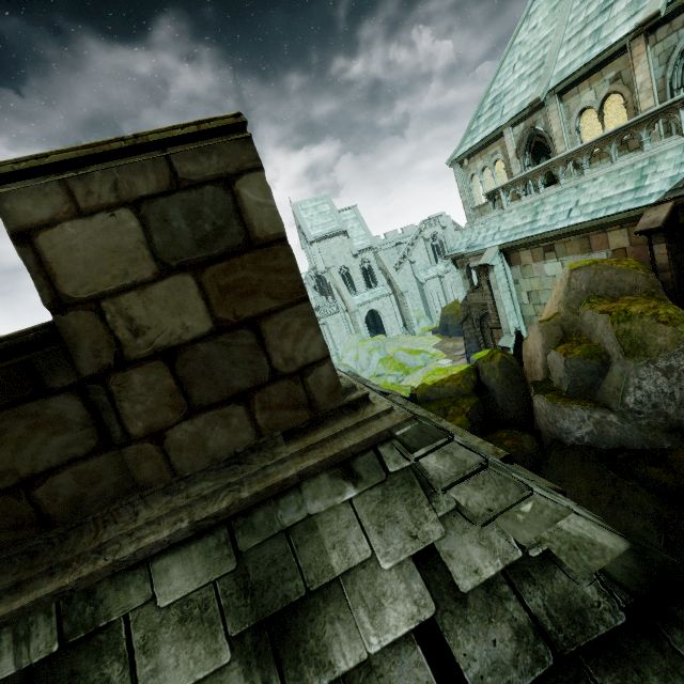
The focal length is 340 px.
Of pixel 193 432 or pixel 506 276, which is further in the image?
pixel 506 276

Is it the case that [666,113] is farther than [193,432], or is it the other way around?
[666,113]

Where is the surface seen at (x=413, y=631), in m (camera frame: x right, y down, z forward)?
(0.36, 1.45, 1.72)

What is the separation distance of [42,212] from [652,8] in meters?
17.5

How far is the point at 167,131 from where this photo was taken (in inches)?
74.3

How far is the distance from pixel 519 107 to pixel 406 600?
69.4 feet

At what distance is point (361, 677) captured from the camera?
5.31 ft

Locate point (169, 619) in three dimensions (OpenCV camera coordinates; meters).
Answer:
(-0.86, 1.39, 1.71)

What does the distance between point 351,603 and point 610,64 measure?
740 inches

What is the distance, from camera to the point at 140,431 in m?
1.96

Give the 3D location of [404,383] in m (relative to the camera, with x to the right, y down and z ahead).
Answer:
(5.31, 3.49, 29.05)

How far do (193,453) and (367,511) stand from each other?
1.09 metres

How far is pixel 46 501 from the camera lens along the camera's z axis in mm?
1880

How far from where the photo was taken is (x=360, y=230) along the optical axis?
46.6 metres

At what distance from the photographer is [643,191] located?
10.4 metres

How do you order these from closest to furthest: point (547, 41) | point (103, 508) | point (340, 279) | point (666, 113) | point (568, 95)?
point (103, 508) → point (666, 113) → point (568, 95) → point (547, 41) → point (340, 279)

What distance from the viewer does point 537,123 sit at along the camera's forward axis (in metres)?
15.9

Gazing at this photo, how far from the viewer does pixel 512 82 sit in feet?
58.7

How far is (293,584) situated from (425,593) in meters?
0.69

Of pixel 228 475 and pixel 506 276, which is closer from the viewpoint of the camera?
pixel 228 475

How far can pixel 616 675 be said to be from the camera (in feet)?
5.24

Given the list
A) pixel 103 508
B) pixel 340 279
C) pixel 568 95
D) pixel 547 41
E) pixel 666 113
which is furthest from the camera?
pixel 340 279

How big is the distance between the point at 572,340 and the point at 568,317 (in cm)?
79
